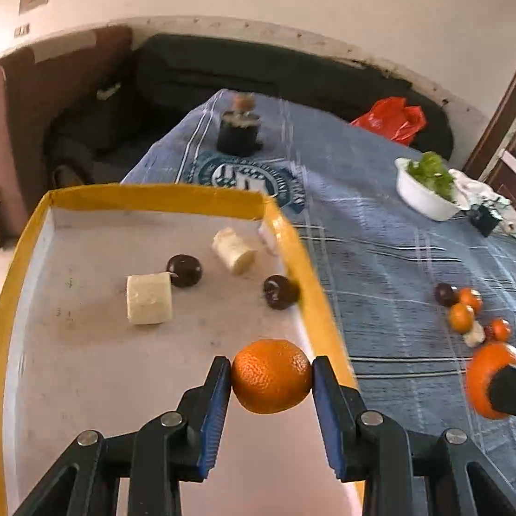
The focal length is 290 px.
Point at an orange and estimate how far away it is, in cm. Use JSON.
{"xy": [271, 371], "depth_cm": 10.8}
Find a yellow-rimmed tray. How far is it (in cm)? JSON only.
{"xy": [67, 365], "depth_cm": 15.7}
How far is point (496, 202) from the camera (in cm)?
52.5
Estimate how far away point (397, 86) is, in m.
1.187
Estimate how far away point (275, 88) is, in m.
1.193
